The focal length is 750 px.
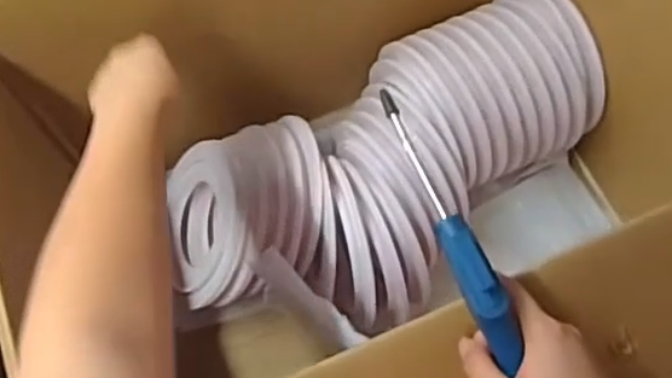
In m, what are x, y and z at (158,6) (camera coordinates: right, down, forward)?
(-0.153, -0.158, 0.654)

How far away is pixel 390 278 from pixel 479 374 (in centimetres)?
33.6

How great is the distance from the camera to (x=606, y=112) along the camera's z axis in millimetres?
873

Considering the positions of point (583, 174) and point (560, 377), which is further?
point (583, 174)

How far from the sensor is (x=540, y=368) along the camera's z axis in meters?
0.437

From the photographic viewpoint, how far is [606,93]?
2.802 feet

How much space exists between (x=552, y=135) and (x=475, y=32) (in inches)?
5.86

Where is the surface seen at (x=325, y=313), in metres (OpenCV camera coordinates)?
(-0.010, 0.119, 0.722)

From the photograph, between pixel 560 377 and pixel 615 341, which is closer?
pixel 560 377

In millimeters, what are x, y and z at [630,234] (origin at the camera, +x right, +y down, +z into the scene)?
(217, 34, 548)

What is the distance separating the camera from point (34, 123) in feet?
2.539

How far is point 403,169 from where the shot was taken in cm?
79.2

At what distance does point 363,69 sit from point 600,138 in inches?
12.05

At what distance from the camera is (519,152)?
86.0cm

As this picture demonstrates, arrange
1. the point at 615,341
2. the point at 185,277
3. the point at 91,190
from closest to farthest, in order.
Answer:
the point at 91,190, the point at 615,341, the point at 185,277

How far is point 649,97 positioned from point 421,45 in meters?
0.254

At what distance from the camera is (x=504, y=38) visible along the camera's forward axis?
0.844 metres

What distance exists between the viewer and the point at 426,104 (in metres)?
0.820

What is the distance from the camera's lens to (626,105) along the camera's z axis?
840 mm

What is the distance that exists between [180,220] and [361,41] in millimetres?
316

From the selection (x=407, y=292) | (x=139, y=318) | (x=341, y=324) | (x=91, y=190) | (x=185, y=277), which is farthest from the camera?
(x=185, y=277)

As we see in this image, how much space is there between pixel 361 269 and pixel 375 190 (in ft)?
0.277
